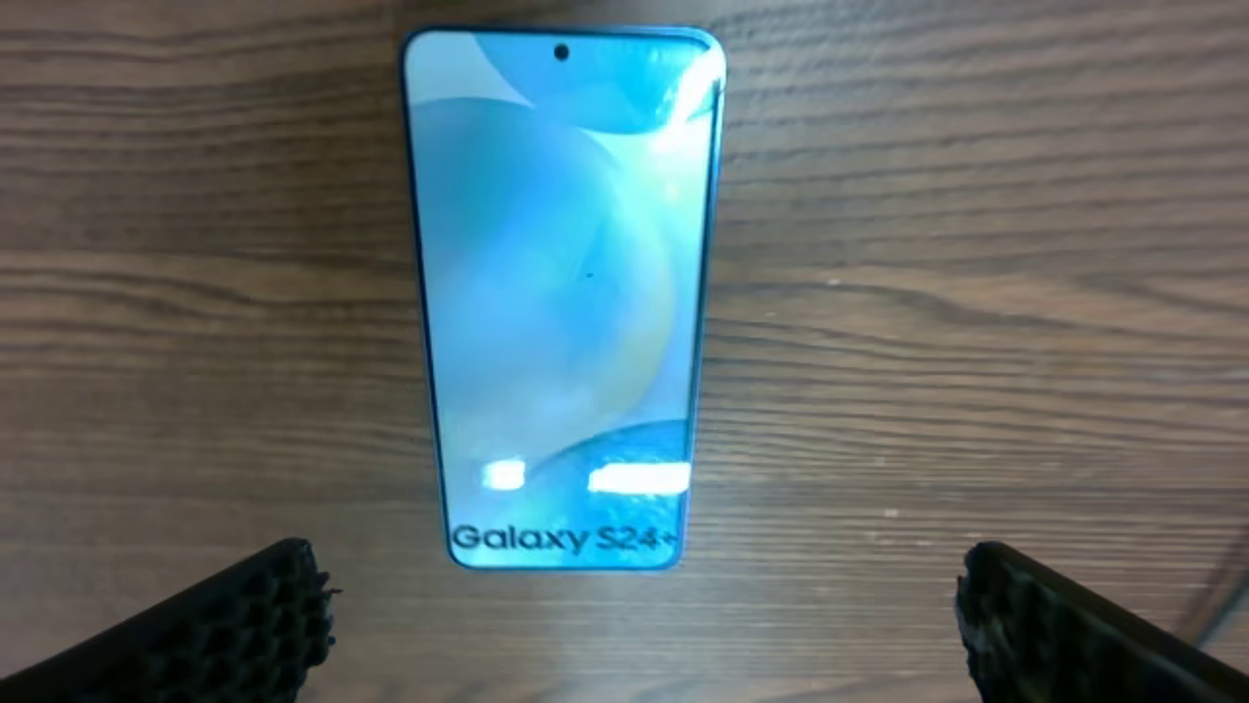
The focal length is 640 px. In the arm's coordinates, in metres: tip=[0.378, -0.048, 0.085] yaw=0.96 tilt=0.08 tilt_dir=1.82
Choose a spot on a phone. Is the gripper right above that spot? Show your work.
Phone: pixel (566, 116)
Going straight down, the gripper lands at: (607, 352)
Error right in the picture ≈ -0.010 m
Error up in the picture ≈ 0.061 m
Picture right, in the arm's axes = (cos(yaw), sin(yaw)) = (cos(0.96), sin(0.96)) = (0.574, 0.819)
Picture up, in the arm's axes = (-sin(yaw), cos(yaw)) = (-0.819, 0.574)
Move = error right * picture right + error up * picture up = -0.010 * (0.574, 0.819) + 0.061 * (-0.819, 0.574) = (-0.056, 0.027) m
New position = tip + move = (0.378, -0.048) + (-0.056, 0.027) = (0.322, -0.021) m
Length of the move = sqrt((-0.056)^2 + 0.027^2) = 0.062 m
Lined up (within 0.02 m)? 0.062 >= 0.02, so no
